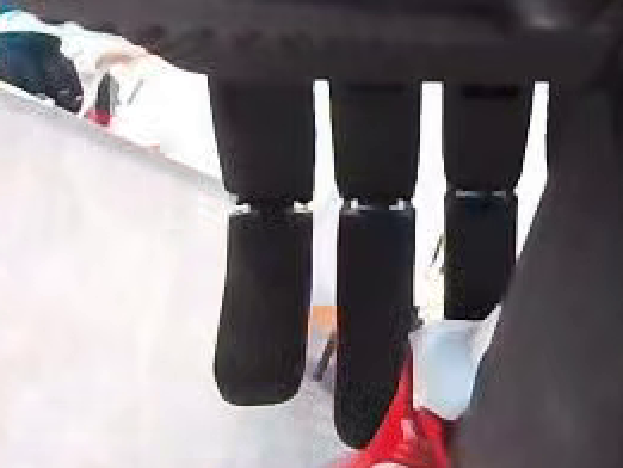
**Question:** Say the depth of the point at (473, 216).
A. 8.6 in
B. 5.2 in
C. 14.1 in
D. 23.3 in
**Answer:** B

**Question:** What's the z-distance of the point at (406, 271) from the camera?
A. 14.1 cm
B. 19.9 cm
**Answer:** A

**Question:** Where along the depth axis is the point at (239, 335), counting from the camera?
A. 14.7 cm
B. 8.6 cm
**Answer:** A

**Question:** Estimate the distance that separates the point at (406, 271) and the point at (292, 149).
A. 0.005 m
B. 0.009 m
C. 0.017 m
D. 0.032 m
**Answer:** D

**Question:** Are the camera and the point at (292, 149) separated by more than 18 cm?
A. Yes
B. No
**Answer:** B

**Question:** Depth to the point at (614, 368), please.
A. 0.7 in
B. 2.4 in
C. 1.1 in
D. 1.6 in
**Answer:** B

